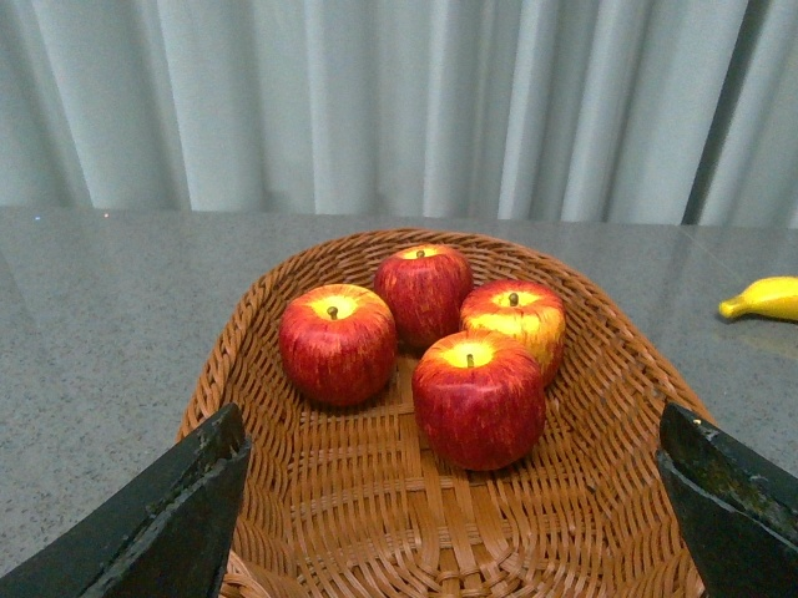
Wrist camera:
Moving forward 200 mm along where it's aimed, does the hand stay short of the sorted apples at pixel (478, 396)?
no
Left or right of the claw is the sorted apples at pixel (478, 396)?
right
